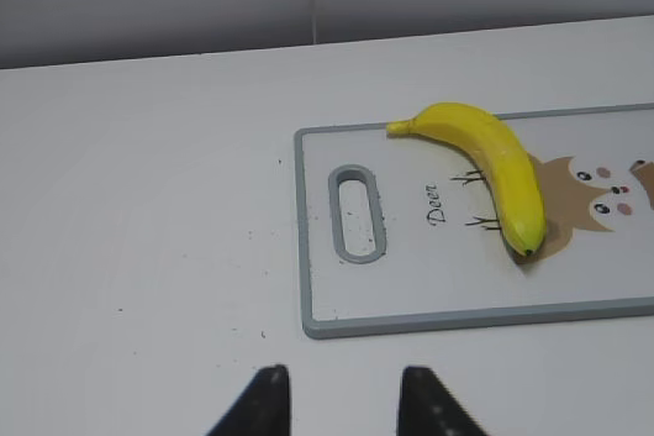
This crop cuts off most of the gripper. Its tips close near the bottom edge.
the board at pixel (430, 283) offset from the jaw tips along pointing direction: 11.6 inches
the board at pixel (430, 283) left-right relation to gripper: right
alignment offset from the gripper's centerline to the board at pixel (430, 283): 2.6 inches to the right / 3.9 inches down
